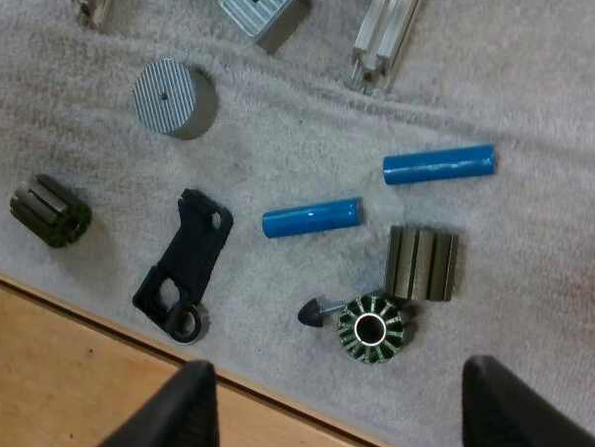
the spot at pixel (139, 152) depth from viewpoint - 17.5 in
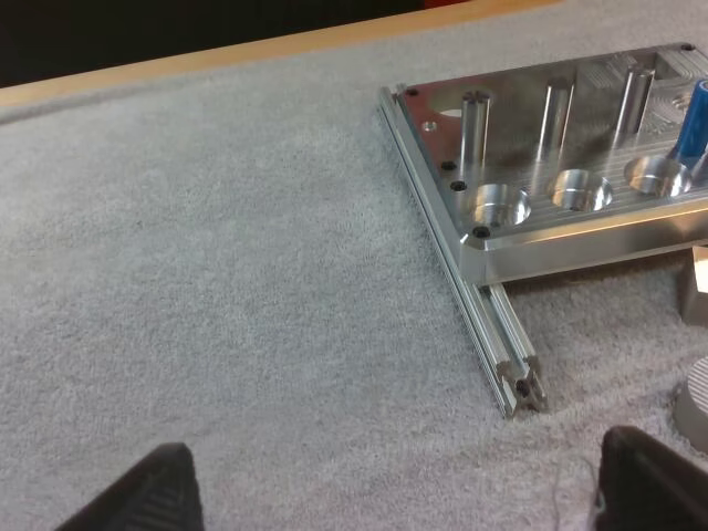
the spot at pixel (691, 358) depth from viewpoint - 15.5 in
